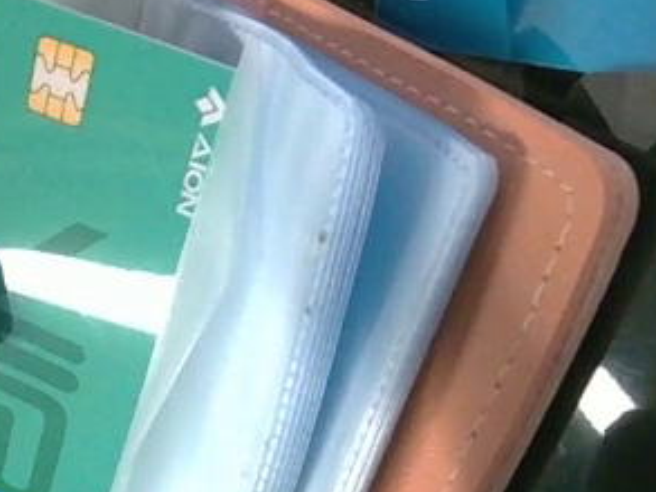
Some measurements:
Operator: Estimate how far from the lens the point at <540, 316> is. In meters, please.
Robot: 0.093 meters
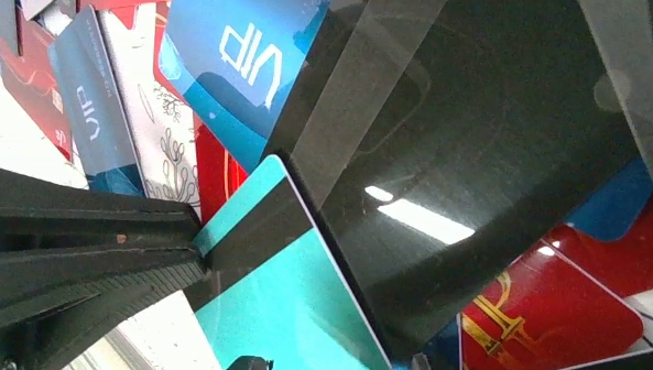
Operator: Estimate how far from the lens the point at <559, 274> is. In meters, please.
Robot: 0.071 meters
